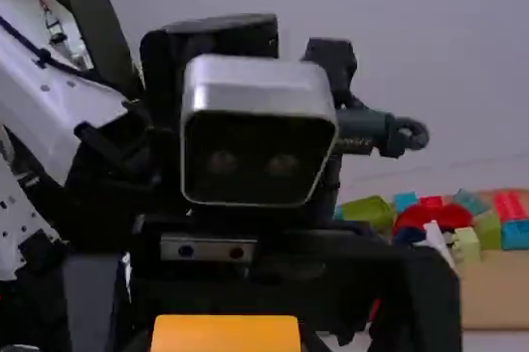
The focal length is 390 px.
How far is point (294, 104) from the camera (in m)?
0.099
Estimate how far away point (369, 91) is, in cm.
67.7
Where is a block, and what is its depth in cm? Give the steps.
Pixel: (520, 234)
Endpoints: (523, 220), (523, 249)
Size in pixels = 249 - 220 = 29 px
Real size ≈ 3.6 cm
Distance from the camera = focal length * real size / size in pixels = 390 * 3.6 / 29 = 48.4 cm
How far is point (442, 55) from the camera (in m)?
0.617
